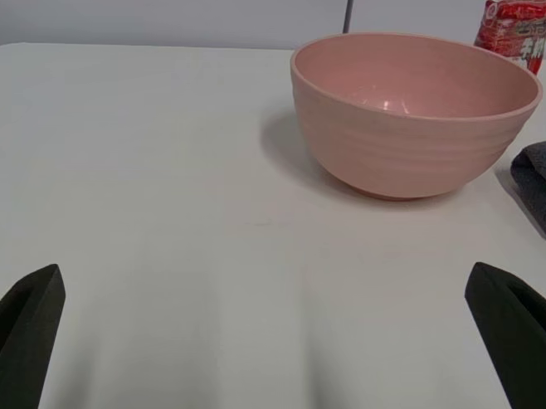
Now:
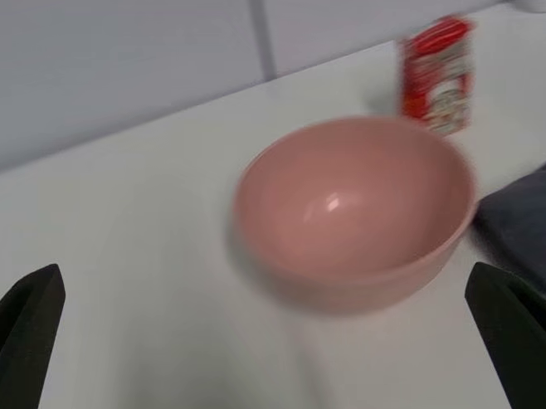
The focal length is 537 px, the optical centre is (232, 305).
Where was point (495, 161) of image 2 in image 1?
hidden
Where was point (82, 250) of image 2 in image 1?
[119, 106]
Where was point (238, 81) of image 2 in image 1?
hidden
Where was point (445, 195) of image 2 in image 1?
[502, 109]
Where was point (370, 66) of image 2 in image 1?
hidden
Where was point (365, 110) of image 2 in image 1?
hidden
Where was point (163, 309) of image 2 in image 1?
[183, 158]
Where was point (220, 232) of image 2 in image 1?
[261, 126]
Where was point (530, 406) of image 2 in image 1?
on the gripper
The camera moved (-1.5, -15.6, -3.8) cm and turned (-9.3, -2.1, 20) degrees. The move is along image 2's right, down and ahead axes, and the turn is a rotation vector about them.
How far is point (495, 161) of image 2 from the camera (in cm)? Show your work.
Match in image 1: hidden, so can't triangulate
Estimated depth ≈ 41.7 cm
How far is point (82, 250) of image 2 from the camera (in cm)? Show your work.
Match in image 1: (119, 106)
Lens distortion: small
Without the rotation = (119, 106) rotated by (9.3, 2.1, -20) degrees = (52, 56)
Shift in y = 56 − 250 = -194 px
Pixels from centre = 56 − 305 = -249 px
Depth = (focal length × move down − pixels from centre × move ahead) / shift = (537 × (-15.6) − (-249) × (-3.8)) / (-194) = (-8377.2 − 946.2) / (-194) = -9323.4 / (-194) = 48.1 cm
